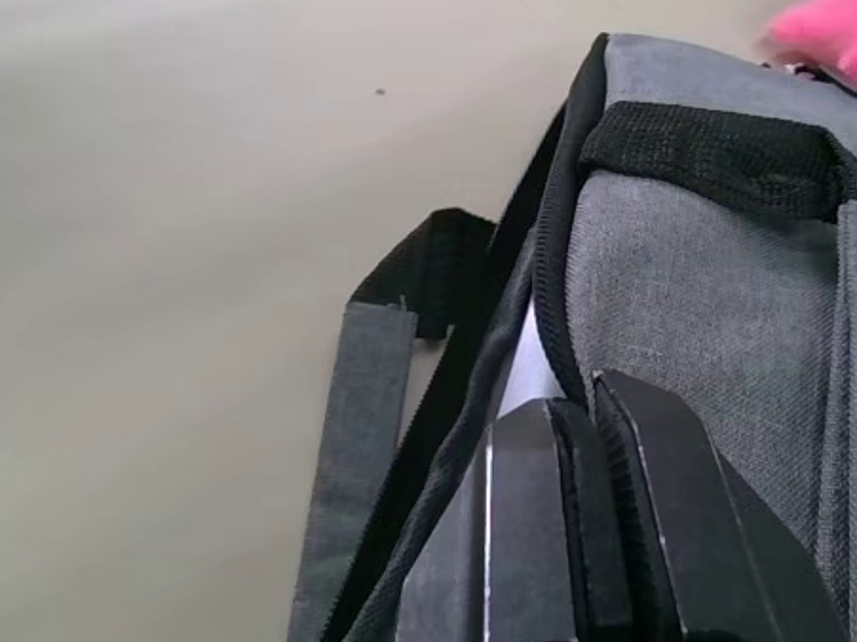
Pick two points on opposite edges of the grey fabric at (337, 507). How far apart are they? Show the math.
Real span ≈ 1.3 cm
Edge pixels: (311, 503), (369, 513)
Span in the image = √((369 - 311)² + (513 - 503)²) = 59 px
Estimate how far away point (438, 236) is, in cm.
20.0
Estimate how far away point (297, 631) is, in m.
0.152
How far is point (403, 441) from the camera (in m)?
0.175
